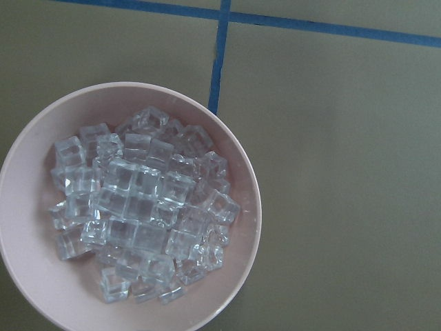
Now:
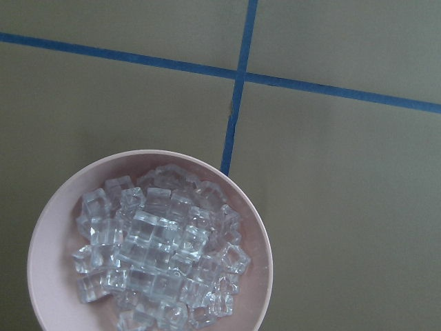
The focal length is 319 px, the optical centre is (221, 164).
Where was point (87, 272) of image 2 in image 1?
[65, 227]
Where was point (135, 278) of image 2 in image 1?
[116, 230]
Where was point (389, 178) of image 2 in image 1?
[389, 121]
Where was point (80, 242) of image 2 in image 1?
[57, 197]
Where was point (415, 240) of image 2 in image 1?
[419, 186]
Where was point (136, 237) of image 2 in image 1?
[115, 187]
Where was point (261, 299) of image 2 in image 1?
[250, 244]
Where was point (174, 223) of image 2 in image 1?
[156, 170]
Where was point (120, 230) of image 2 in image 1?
[97, 180]
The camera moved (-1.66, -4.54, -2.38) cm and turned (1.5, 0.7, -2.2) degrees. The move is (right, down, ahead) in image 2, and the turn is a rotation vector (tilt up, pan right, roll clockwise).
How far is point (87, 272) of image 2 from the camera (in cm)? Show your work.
In image 1: (65, 227)
Lens distortion: small
Without the rotation = (65, 227) rotated by (-1.5, -0.7, 2.2) degrees = (57, 230)
Parallax in y = 230 - 272 = -42 px
Pixels from centre = 230 - 164 = 66 px
Depth = (focal length * move down - pixels from centre * move ahead) / parallax = (319 * (-4.54) - 66 * (-2.38)) / (-42) = (-1448.26 - (-157.08)) / (-42) = -1291.18 / (-42) = 30.7 cm
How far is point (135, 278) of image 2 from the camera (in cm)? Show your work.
In image 1: (116, 230)
Lens distortion: small
Without the rotation = (116, 230) rotated by (-1.5, -0.7, 2.2) degrees = (108, 235)
Parallax in y = 235 - 278 = -43 px
Pixels from centre = 235 - 164 = 71 px
Depth = (focal length * move down - pixels from centre * move ahead) / parallax = (319 * (-4.54) - 71 * (-2.38)) / (-43) = (-1448.26 - (-168.98)) / (-43) = -1279.28 / (-43) = 29.8 cm
